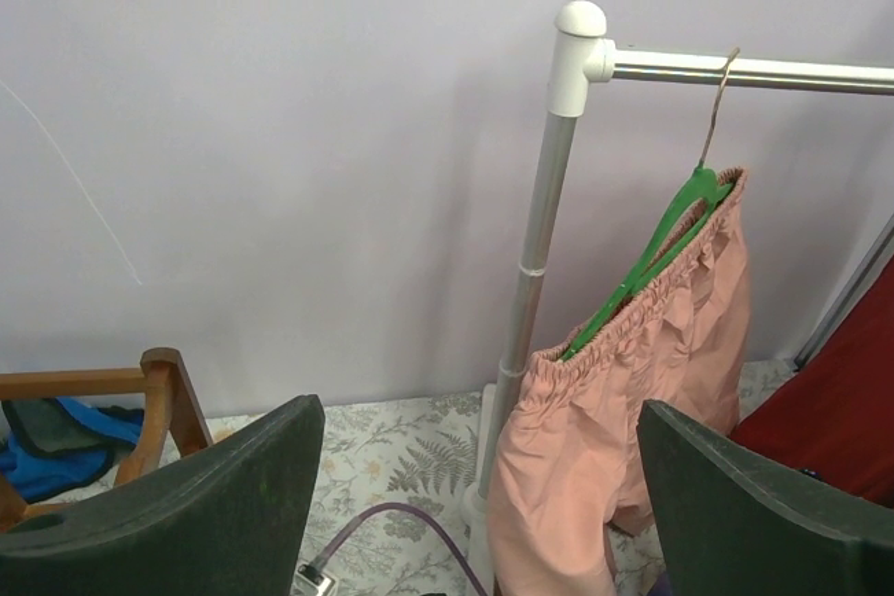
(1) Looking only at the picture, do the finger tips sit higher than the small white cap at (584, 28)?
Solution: No
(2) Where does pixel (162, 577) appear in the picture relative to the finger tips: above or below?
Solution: Below
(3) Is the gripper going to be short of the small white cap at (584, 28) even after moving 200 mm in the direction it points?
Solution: Yes
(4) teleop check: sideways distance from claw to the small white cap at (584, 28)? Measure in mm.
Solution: right 56
